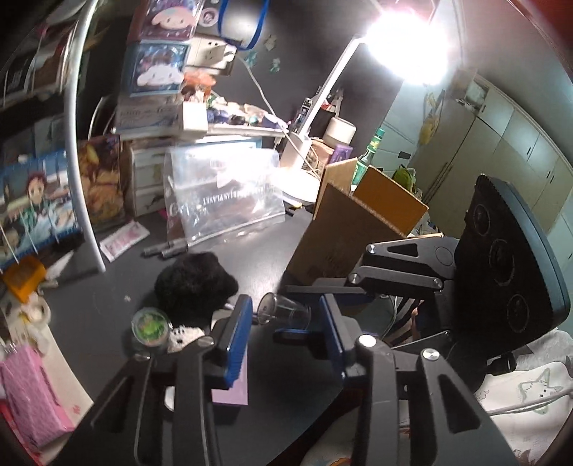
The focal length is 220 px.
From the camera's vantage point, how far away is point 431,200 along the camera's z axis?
2.298 metres

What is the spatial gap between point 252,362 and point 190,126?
0.324m

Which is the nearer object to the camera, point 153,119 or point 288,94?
point 153,119

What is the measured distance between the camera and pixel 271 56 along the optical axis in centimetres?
42.1

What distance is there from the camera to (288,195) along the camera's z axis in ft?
1.696

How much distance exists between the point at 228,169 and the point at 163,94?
170 millimetres

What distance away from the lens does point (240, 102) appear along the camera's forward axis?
48.2 cm

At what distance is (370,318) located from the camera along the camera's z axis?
34.3cm

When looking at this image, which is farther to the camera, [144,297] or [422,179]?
[422,179]

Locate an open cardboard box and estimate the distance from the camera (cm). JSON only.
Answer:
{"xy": [358, 229], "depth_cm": 23.8}

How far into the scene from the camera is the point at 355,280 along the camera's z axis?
0.438 ft

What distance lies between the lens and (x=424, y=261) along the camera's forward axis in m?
0.136

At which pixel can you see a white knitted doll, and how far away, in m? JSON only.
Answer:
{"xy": [186, 335], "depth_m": 0.199}

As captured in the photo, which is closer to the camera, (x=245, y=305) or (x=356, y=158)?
(x=245, y=305)

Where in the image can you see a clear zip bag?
[226, 201]

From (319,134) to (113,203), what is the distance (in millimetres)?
626

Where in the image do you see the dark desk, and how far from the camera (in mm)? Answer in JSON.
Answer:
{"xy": [107, 298], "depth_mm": 212}

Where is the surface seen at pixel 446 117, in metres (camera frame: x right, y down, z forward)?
(1.909, -1.487, 1.772)

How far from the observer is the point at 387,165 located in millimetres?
1256

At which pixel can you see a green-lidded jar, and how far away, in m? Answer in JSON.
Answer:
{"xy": [150, 324], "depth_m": 0.198}

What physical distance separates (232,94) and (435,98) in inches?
82.11

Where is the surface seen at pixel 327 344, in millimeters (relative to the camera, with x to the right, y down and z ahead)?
(19, 46, 91)

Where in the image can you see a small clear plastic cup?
(287,311)
